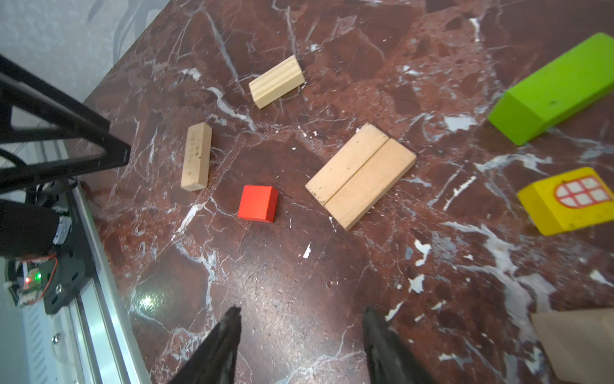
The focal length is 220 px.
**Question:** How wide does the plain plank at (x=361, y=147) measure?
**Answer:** From the image, the width of the plain plank at (x=361, y=147) is estimated at 23mm.

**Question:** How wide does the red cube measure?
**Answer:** From the image, the width of the red cube is estimated at 34mm.

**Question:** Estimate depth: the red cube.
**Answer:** Relative to the camera, the red cube sits at a depth of 200mm.

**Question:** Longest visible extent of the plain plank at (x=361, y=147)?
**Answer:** The estimated length of the plain plank at (x=361, y=147) is 75mm.

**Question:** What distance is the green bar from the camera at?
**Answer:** The distance from the camera to the green bar is 135mm.

